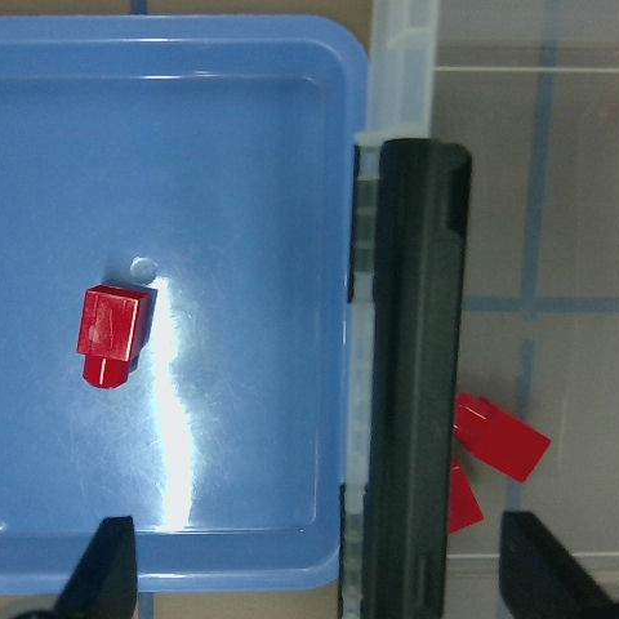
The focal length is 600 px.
The red block at [501, 439] within 0.39 m of the fingers' ends? (yes/no)
Answer: yes
